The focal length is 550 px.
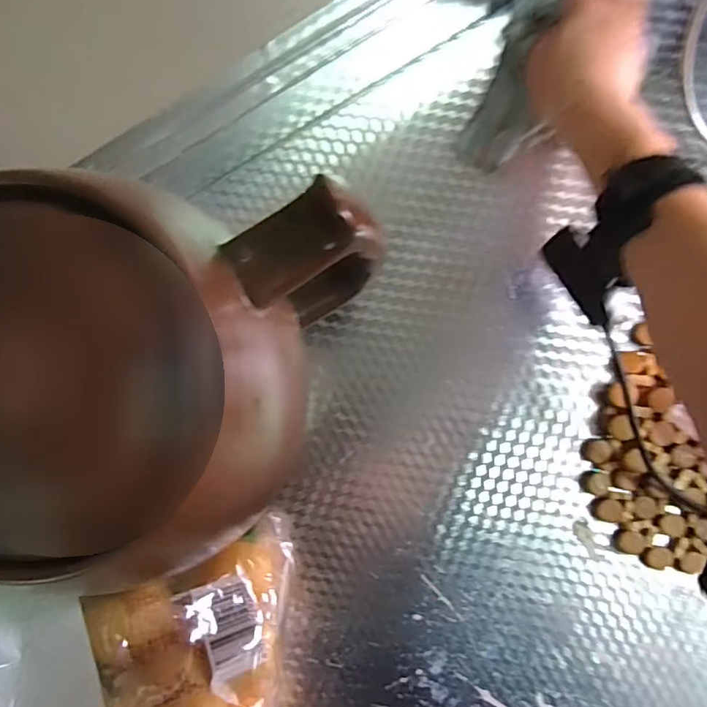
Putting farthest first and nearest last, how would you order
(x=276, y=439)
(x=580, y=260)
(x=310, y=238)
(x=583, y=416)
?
(x=583, y=416), (x=580, y=260), (x=276, y=439), (x=310, y=238)

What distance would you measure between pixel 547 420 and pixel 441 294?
12.4cm

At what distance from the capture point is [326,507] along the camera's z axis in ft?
1.350

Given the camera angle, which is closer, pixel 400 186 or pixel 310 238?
pixel 310 238

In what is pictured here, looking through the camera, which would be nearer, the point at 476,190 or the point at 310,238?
the point at 310,238

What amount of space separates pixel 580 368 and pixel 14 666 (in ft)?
1.376

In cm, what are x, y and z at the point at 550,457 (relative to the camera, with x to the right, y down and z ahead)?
(14.6, 8.1, 42.2)

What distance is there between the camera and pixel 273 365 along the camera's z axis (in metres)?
0.313

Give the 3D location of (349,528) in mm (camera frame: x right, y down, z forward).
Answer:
(-4, 137, 411)

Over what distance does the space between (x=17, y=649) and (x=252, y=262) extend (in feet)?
0.800

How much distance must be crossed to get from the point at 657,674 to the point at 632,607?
0.181 ft

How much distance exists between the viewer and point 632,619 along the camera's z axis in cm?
41.0

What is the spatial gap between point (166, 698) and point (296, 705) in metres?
0.152

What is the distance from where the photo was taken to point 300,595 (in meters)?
0.402

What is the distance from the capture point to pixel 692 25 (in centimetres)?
40.5

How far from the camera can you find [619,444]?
0.417 m

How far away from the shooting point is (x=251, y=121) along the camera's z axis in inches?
17.19

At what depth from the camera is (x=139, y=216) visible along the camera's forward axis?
26.5 cm

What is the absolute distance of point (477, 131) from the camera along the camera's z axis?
17.36 inches

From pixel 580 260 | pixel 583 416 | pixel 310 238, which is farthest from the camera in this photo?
pixel 583 416

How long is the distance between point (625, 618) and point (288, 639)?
256 millimetres

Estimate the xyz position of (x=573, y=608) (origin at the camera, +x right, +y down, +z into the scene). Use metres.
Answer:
(0.165, 0.195, 0.409)
